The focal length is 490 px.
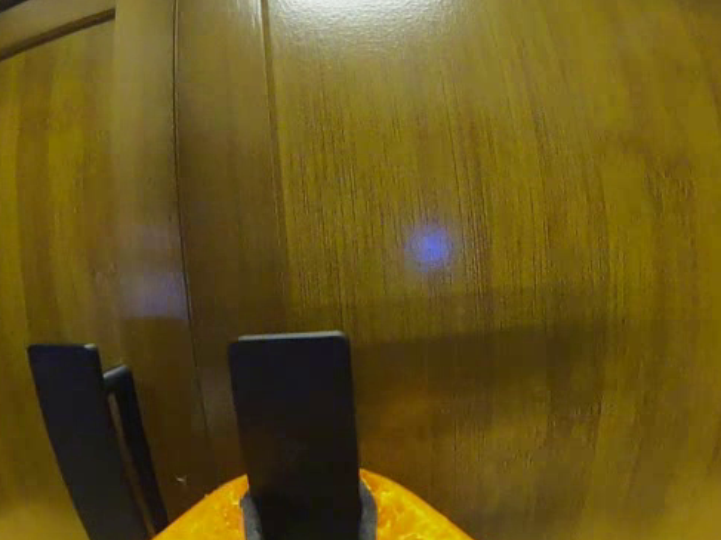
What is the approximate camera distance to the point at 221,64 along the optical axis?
0.141m

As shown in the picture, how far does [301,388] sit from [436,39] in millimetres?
125

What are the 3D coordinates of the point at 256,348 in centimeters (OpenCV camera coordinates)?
(-2.4, 2.1, 11.0)

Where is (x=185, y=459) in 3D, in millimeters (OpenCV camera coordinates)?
(-63, 80, 155)

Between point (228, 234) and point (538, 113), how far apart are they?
10.8 centimetres

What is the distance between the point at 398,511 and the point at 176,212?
123 mm

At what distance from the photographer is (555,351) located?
143mm

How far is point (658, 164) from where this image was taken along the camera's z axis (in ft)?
0.441

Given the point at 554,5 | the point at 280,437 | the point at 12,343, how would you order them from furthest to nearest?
the point at 12,343 > the point at 554,5 > the point at 280,437

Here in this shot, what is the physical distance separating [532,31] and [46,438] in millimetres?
269

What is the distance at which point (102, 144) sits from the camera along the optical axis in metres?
0.152

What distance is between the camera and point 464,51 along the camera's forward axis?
0.443ft

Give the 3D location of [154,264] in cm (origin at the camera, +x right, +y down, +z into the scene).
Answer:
(-7.0, -0.2, 15.1)

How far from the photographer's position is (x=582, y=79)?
13.3 cm

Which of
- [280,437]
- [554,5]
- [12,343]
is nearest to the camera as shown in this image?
[280,437]

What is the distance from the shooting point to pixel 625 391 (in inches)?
5.59

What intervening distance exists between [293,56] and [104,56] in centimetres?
8.0

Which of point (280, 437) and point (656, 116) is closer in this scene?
point (280, 437)

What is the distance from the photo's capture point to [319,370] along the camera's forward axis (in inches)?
4.34

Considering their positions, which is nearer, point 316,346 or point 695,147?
point 316,346

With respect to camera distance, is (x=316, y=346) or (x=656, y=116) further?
(x=656, y=116)

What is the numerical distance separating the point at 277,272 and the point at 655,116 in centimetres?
14.2

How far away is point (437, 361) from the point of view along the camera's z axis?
0.480ft
